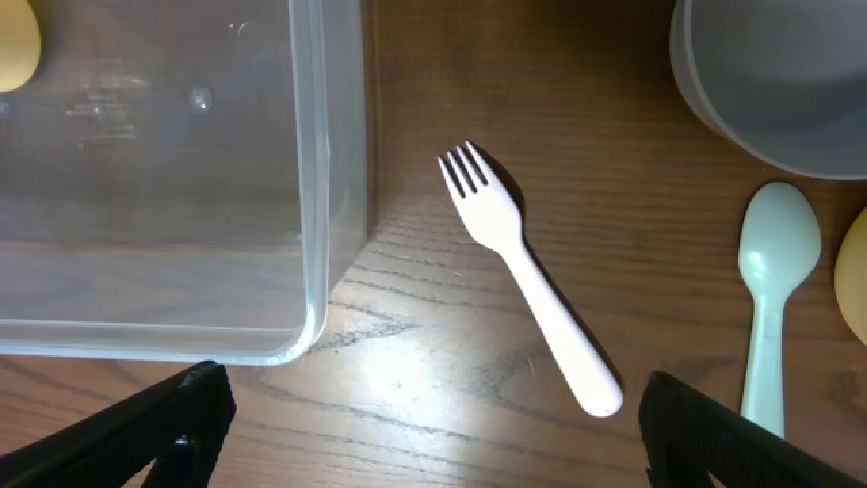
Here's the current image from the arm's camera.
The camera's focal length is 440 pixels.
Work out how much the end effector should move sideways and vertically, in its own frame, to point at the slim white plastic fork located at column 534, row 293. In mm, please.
right: 53 / down: 45
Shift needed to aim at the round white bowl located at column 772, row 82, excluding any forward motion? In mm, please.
right: 149 / up: 56
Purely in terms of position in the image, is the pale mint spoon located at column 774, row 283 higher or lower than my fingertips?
higher
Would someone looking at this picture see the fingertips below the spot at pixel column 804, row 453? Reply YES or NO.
NO
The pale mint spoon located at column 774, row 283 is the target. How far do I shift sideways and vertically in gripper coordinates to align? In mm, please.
right: 160 / down: 31
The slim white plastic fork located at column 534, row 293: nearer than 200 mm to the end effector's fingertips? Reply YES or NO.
YES
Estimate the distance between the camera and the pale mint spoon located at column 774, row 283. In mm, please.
202
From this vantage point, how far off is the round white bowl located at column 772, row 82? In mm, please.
190
